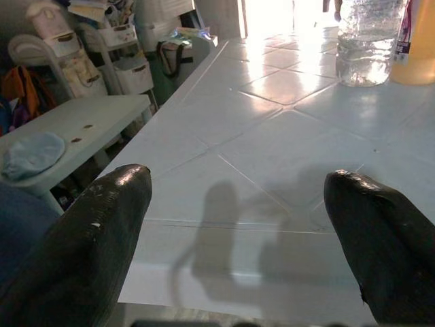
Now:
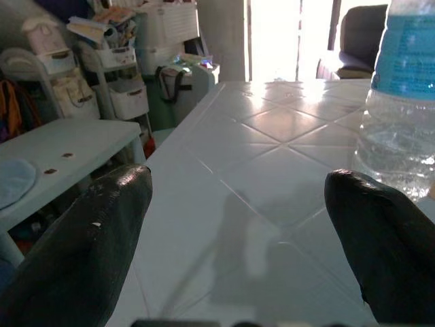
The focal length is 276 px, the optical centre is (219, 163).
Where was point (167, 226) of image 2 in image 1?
[204, 115]
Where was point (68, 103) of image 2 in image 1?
[78, 84]
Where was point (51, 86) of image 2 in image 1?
[60, 69]
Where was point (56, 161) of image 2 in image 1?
[79, 132]
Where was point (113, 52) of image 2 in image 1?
[115, 30]
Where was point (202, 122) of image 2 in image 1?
[214, 65]
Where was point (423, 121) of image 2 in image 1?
[379, 15]
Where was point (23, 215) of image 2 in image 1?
[60, 176]
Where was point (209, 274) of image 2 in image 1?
[239, 129]
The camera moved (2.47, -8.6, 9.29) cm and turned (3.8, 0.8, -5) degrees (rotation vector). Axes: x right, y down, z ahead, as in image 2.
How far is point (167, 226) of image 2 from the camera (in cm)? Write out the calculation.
Same point in image 1: (204, 115)
Lens distortion: small
Corrected for the turn = (204, 115) rotated by (-3.8, -0.8, 5) degrees = (204, 132)
Disparity in y = 132 - 226 = -94 px
Pixels from centre = 132 - 163 = -31 px
Depth = (focal length * move down - pixels from centre * move ahead) / disparity = (276 * (-8.6) - (-31) * 9.29) / (-94) = (-2373.6 - (-287.99)) / (-94) = -2085.61 / (-94) = 22.2 cm
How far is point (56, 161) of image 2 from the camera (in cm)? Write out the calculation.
Same point in image 1: (79, 132)
Lens distortion: small
Corrected for the turn = (79, 132) rotated by (-3.8, -0.8, 5) degrees = (78, 138)
Disparity in y = 138 - 161 = -23 px
Pixels from centre = 138 - 163 = -25 px
Depth = (focal length * move down - pixels from centre * move ahead) / disparity = (276 * (-8.6) - (-25) * 9.29) / (-23) = (-2373.6 - (-232.25)) / (-23) = -2141.35 / (-23) = 93.1 cm
